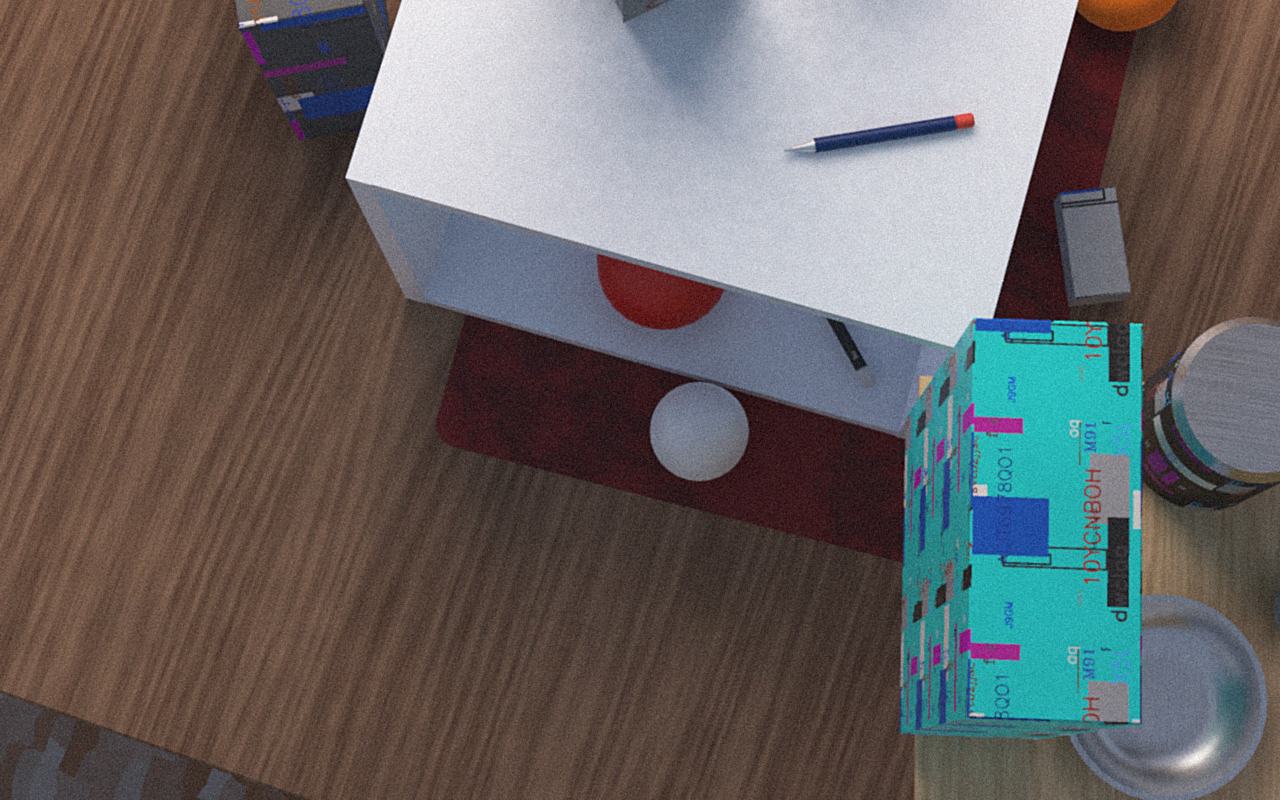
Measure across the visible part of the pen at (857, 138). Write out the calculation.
Actual size ≈ 9.4 cm
Edges: (784, 150), (974, 119)
Apparent size = √((974 − 784)² + (150 − 119)²) = 193 px
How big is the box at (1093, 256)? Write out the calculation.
Actual size ≈ 6.9 cm
Edges: (1084, 190), (1100, 302)
Apparent size = √((1100 − 1084)² + (302 − 190)²) = 113 px
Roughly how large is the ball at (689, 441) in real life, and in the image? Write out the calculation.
Actual size ≈ 5.6 cm
Edges: (665, 466), (733, 397)
Apparent size = √((733 − 665)² + (466 − 397)²) = 97 px
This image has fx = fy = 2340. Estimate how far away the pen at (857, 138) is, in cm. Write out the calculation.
Distance = focal length × actual size ÷ apparent size = 2340 × 9.4 ÷ 193 = 114.0 cm
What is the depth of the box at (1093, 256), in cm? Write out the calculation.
Distance = focal length × actual size ÷ apparent size = 2340 × 6.9 ÷ 113 = 142.9 cm
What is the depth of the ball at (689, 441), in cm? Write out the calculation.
Distance = focal length × actual size ÷ apparent size = 2340 × 5.6 ÷ 97 = 135.1 cm
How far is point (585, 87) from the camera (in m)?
1.153
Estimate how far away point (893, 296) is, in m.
1.135
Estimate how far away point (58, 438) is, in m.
1.411
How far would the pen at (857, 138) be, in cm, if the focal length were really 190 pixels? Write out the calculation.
Distance = focal length × actual size ÷ apparent size = 190 × 9.4 ÷ 193 = 9.3 cm
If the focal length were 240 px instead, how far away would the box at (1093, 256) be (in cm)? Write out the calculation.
Distance = focal length × actual size ÷ apparent size = 240 × 6.9 ÷ 113 = 14.7 cm
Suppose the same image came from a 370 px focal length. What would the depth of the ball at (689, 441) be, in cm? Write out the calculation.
Distance = focal length × actual size ÷ apparent size = 370 × 5.6 ÷ 97 = 21.4 cm
